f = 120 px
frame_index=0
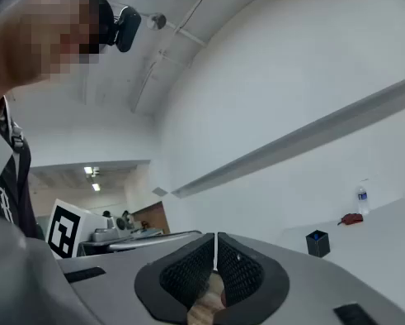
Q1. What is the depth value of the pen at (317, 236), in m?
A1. About 0.39m from the camera.

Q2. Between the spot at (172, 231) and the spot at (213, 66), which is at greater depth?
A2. It would be the spot at (172, 231).

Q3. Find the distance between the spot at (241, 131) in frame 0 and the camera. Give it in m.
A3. Roughly 0.94m.

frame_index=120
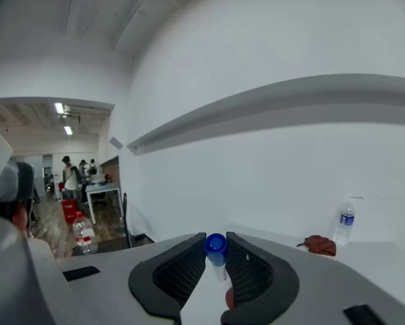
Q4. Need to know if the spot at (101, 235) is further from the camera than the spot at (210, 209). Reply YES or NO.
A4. YES

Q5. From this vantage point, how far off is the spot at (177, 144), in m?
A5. 1.01m from the camera.

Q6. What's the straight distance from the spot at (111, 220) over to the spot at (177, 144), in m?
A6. Approximately 2.29m.

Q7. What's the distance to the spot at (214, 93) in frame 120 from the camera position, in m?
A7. Somewhere near 0.58m.

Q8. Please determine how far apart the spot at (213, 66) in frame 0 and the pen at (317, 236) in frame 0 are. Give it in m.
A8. roughly 1.62m

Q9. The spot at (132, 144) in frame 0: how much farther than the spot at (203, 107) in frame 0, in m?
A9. The spot at (132, 144) in frame 0 is 0.58m farther back.

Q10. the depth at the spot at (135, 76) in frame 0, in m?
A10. That's 1.61m.

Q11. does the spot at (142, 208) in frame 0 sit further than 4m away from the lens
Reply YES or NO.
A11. NO

